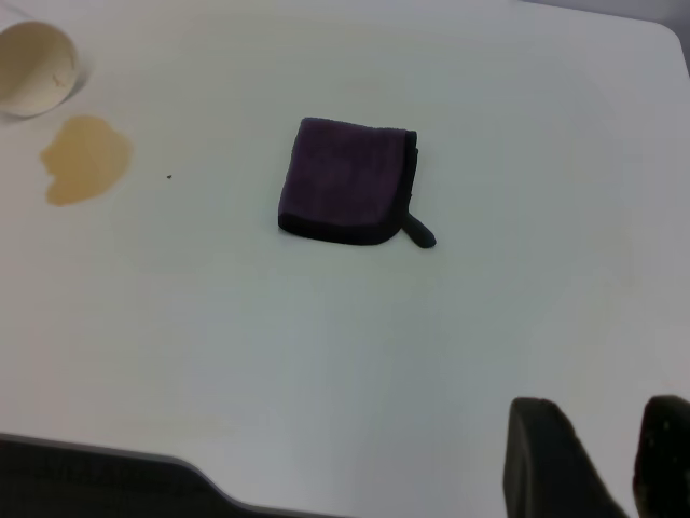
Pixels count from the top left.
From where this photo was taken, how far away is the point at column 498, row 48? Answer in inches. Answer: Approx. 28.1 inches.
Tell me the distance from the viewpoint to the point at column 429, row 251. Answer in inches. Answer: Approx. 22.3 inches.
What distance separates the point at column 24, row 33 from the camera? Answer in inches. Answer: Approx. 23.0 inches.
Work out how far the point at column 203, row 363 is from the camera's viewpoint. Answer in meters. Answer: Approx. 0.494 meters.
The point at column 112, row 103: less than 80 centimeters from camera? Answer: Yes.
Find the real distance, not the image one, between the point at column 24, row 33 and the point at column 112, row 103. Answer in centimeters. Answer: Approx. 9.2 centimeters.
